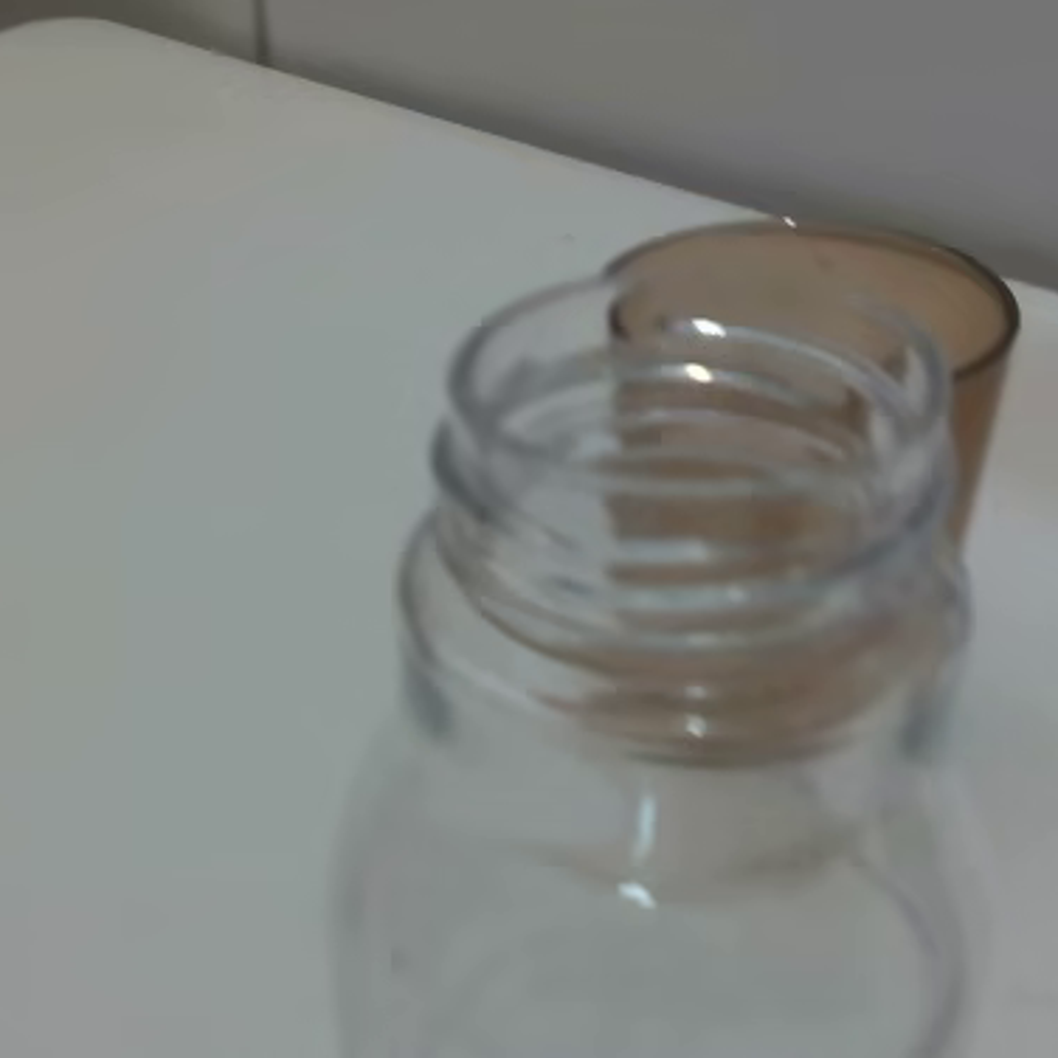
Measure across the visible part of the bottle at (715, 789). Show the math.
Actual span ≈ 11.2 cm
Edge pixels: (355, 789), (932, 789)
Apparent span = 932 - 355 = 577 px
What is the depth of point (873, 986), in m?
0.285
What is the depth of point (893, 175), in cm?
55.3
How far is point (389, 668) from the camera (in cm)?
37.2
